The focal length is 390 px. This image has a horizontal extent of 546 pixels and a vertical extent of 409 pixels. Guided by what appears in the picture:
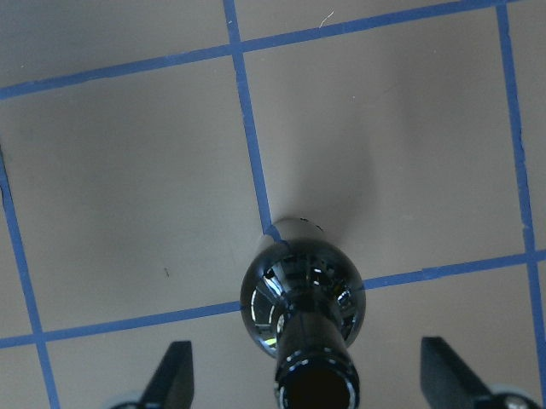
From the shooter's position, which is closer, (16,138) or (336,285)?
(336,285)

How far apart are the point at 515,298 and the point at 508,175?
4.68 inches

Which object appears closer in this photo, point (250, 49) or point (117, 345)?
point (250, 49)

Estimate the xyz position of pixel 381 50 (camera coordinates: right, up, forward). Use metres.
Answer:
(0.095, 0.139, 0.360)

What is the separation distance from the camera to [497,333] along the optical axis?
38.0 centimetres

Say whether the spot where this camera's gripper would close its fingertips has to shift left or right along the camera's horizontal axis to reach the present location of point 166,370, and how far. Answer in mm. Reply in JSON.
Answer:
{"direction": "left", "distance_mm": 46}

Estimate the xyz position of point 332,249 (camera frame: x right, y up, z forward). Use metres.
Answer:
(0.032, -0.028, 0.233)

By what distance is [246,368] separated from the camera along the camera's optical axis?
1.270ft

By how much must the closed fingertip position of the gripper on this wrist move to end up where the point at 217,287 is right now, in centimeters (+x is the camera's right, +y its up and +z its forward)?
(-6.9, -2.3, 22.2)

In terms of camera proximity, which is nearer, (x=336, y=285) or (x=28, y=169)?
(x=336, y=285)

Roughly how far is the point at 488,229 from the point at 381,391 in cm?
18.8

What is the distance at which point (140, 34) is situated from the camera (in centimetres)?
36.3

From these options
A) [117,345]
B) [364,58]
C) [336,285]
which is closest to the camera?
[336,285]

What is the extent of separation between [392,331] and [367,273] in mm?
63

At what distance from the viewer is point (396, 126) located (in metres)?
0.36

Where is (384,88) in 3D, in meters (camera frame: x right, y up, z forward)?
(0.098, 0.105, 0.363)

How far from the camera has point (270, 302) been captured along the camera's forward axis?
21.0 centimetres

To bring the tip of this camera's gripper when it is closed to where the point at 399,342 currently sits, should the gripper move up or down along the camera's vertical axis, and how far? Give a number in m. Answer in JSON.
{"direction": "down", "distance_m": 0.076}

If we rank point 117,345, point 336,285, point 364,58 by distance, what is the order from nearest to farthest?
point 336,285, point 364,58, point 117,345

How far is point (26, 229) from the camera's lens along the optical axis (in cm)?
38.0

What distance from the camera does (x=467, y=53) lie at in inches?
14.13

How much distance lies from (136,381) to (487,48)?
0.46 metres

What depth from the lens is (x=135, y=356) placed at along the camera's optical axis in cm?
38.8

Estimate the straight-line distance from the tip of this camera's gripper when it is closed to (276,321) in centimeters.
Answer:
3.9

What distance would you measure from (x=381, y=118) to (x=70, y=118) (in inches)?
11.49

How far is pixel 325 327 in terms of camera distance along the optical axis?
164 millimetres

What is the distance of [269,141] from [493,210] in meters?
0.22
